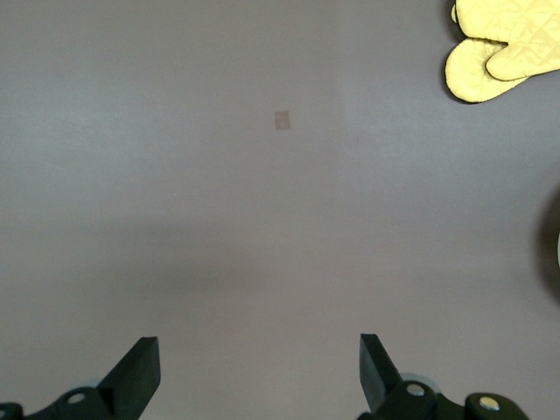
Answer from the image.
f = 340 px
Determine whether the point at (112, 374) is positioned at a distance of less than 15 centimetres from the camera. (Y/N)
Answer:
Y.
Judge whether the point at (536, 203) lies more than 40 centimetres away from the camera. (Y/N)
Answer:
Y.
Estimate the distance between the camera and the point at (22, 304). Answer in centimetres. No need to be exact.
Answer:
61
Please determine how far apart the point at (384, 64) and the point at (304, 372) are. Answer in centimetres. No need to be exact.
Answer:
55
Give me the direct distance from the point at (536, 203) to the point at (22, 304). Answer in centimetres. No need to be exact.
Answer:
92
